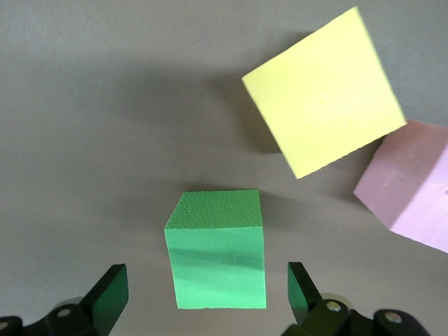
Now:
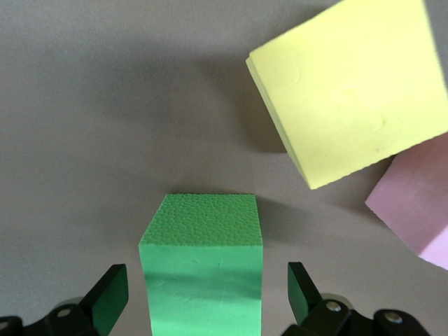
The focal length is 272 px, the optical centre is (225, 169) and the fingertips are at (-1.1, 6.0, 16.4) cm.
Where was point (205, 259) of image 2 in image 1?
[217, 239]
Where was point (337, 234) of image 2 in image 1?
[331, 220]
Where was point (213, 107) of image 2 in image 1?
[219, 118]
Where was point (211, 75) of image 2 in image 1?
[216, 92]
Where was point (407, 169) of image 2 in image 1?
[384, 161]
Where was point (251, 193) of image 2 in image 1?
[255, 188]
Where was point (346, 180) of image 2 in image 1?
[331, 172]
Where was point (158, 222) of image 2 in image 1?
[178, 213]
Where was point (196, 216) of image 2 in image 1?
[208, 207]
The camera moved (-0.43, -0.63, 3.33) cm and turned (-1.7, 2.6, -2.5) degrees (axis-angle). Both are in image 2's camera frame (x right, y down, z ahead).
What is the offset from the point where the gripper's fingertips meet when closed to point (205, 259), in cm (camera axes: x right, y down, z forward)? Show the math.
In image 1: (217, 239)
Lens distortion: small
Corrected for the turn = (217, 239) rotated by (1.7, -2.6, 2.5) degrees = (202, 230)
Shift in y = 230 - 259 = -29 px
Pixels from centre = 230 - 169 = 61 px
Depth = (focal length * move down - pixels from centre * move ahead) / shift = (272 * (-0.63) - 61 * 3.33) / (-29) = (-171.36 - 203.13) / (-29) = -374.49 / (-29) = 12.9 cm
Right of the camera = (x - centre x) * depth / focal length = (205 - 225) * 12.9 / 272 = -0.9 cm
Down from the camera = (y - centre y) * depth / focal length = (259 - 169) * 12.9 / 272 = 4.3 cm
From the fingertips = (right, down, depth) - fingertips = (-0.9, 4.3, 12.9) - (-1.1, 6.0, 16.4) = (0.2, -1.7, -3.5) cm
Between the fingers? no
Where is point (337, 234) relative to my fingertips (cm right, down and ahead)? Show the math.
In image 1: (331, 220)
Lens distortion: small
Corrected for the turn = (331, 220) rotated by (1.7, -2.6, 2.5) degrees = (314, 215)
Shift in x = 314 - 337 = -23 px
Pixels from centre = 314 - 225 = 89 px
Depth = (focal length * move right - pixels from centre * move ahead) / shift = (272 * (-0.43) - 89 * 3.33) / (-23) = (-116.96 - 296.37) / (-23) = -413.33 / (-23) = 18.0 cm
Right of the camera = (x - centre x) * depth / focal length = (337 - 225) * 18.0 / 272 = 7.4 cm
Down from the camera = (y - centre y) * depth / focal length = (234 - 169) * 18.0 / 272 = 4.3 cm
From the fingertips = (right, down, depth) - fingertips = (7.4, 4.3, 18.0) - (-1.1, 6.0, 16.4) = (8.5, -1.7, 1.6) cm
Between the fingers? no
